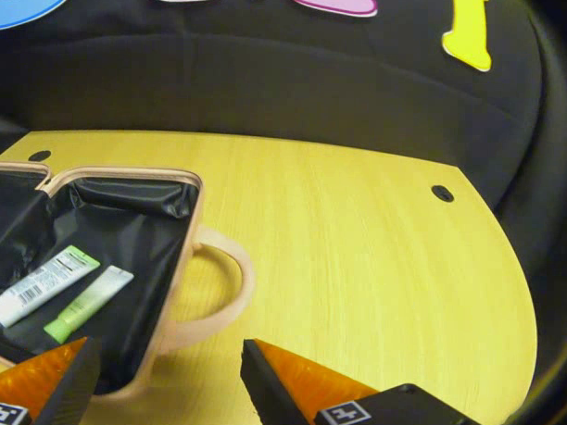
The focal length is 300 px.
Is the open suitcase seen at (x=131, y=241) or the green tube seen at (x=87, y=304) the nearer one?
green tube
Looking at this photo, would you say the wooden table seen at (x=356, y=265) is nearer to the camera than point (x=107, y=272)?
No
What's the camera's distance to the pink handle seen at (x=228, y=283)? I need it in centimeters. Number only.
33.5
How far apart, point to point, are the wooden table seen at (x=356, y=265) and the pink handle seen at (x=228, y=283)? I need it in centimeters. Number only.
17.8
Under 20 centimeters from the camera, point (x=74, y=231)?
No
